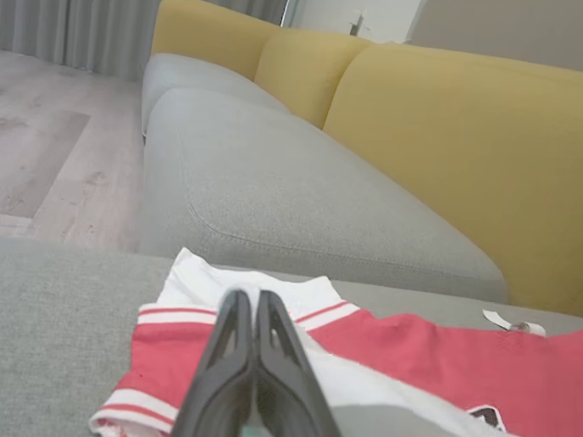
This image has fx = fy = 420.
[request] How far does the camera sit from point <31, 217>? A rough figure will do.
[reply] 1.01 metres
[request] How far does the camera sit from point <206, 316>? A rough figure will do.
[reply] 0.23 metres
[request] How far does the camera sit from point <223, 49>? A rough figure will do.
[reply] 2.60 metres
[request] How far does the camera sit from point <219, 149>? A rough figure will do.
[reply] 0.76 metres
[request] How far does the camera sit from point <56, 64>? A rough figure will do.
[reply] 3.07 metres
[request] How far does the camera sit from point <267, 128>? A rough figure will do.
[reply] 1.04 metres
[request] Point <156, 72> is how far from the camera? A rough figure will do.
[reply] 1.92 metres
